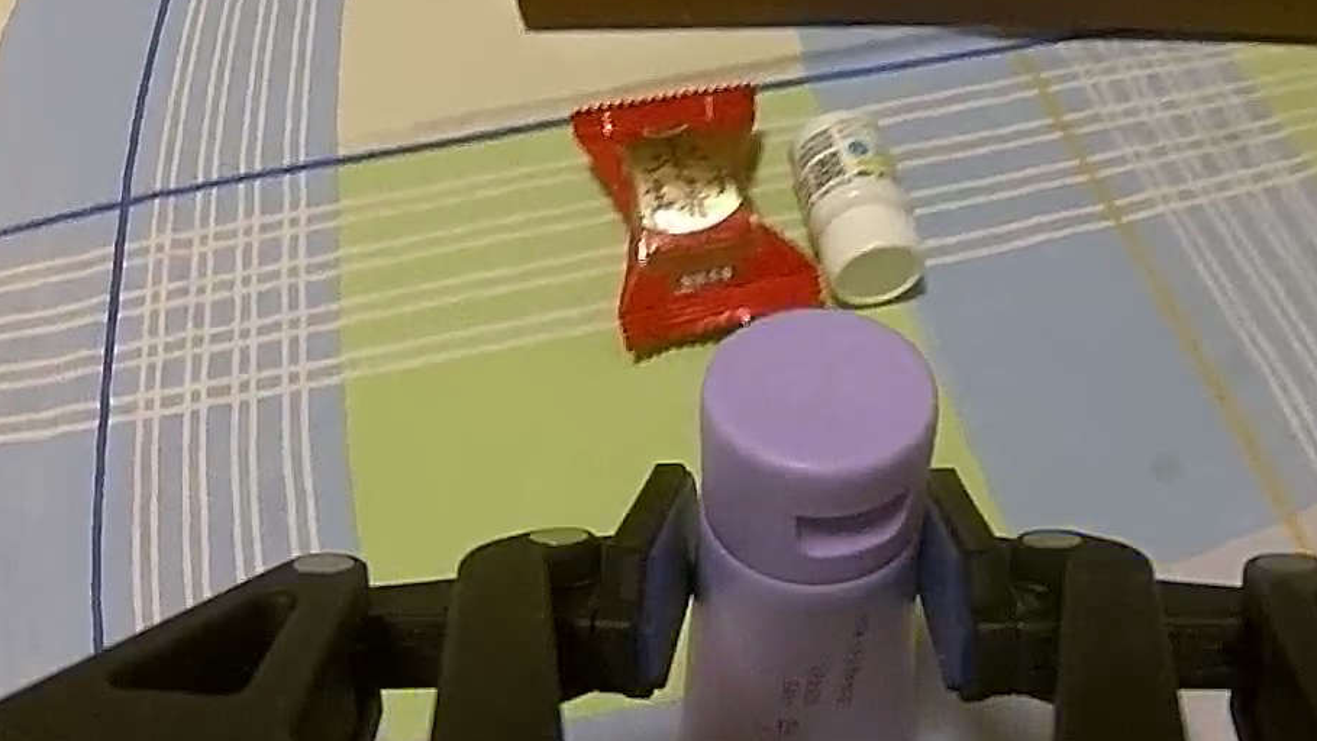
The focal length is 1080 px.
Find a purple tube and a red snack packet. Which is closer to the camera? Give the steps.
Purple tube: at (812, 541), depth ≈ 11.4 cm
Red snack packet: at (688, 222), depth ≈ 27.0 cm
Comparison: 11.4 < 27.0
Closer: purple tube
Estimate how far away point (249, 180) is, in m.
0.295
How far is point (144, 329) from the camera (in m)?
0.262
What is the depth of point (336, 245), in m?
0.284
